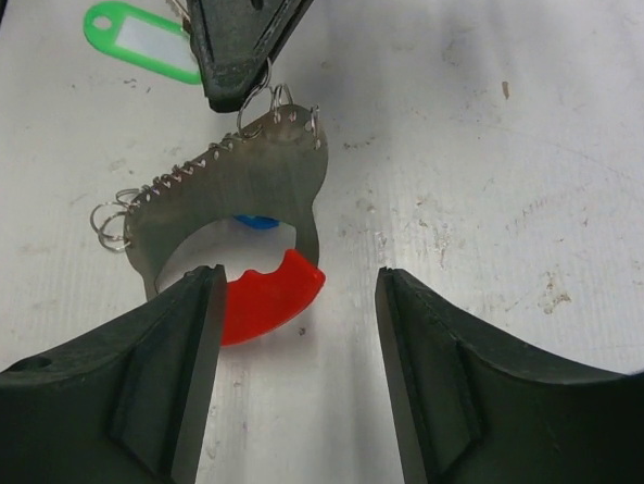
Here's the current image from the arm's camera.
Question: Counting the red curved strap at 272,296 and the green key tag at 137,37, how many lie further left in the image than the green key tag at 137,37: one or none?
Answer: none

Question: With y measured upward from the image's bottom edge, which of the red curved strap at 272,296 or the green key tag at 137,37 comes first when sorting by y descending?
Answer: the green key tag

Question: If you subtract the horizontal image position of the green key tag at 137,37 from that of the red curved strap at 272,296, measured from the left edge, is the result positive?
Answer: yes

Question: If the photo were rotated 90 degrees clockwise, which would be further right: the green key tag at 137,37 or the red curved strap at 272,296?
Answer: the green key tag

